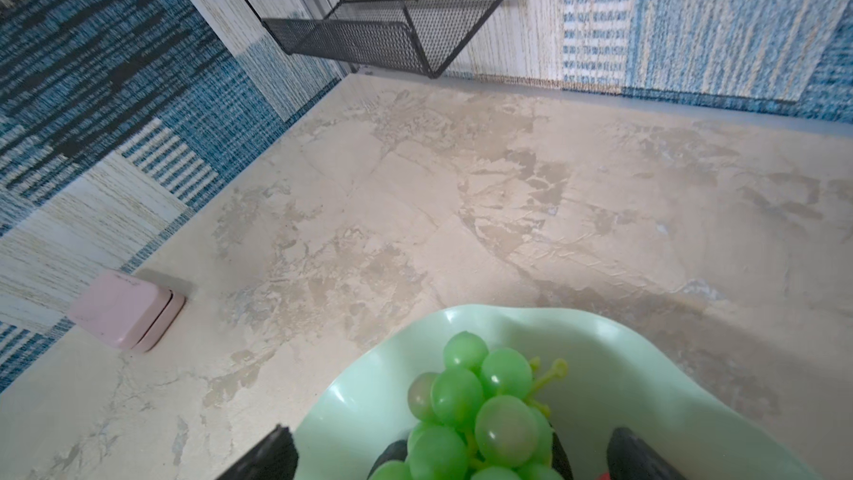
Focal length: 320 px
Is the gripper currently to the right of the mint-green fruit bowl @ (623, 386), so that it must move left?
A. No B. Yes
A
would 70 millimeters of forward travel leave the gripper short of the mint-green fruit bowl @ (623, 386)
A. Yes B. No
B
